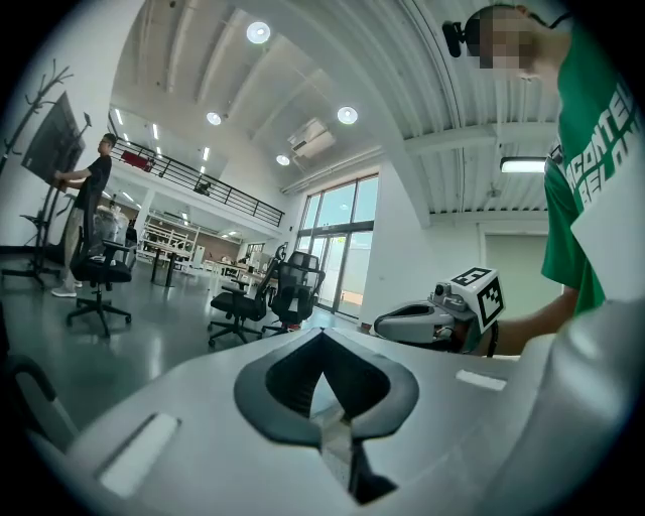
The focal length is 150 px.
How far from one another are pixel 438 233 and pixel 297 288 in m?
2.887

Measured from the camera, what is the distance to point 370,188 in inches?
172.28

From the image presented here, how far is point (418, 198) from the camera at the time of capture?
202.6 centimetres

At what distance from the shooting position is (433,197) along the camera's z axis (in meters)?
2.183

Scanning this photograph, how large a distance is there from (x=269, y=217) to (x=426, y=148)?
629.1cm

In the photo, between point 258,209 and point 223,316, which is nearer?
point 223,316

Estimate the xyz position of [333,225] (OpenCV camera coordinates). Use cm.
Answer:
(41.1, -99.6, 500.8)

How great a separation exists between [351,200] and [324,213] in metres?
1.201

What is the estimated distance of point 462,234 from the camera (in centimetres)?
224.7

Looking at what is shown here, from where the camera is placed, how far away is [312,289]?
169.1 cm

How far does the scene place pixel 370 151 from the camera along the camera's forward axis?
370.7 centimetres

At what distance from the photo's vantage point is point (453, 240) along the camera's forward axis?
2352 millimetres

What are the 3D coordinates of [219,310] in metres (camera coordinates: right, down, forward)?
(-1.628, 0.901, 2.088)

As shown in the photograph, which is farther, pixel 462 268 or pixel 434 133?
pixel 462 268

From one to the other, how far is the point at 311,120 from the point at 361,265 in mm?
4425

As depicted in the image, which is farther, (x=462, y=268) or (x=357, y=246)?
(x=357, y=246)

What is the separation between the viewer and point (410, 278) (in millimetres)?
2776

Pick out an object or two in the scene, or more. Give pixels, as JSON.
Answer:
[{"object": "screen stand", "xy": [42, 224]}]
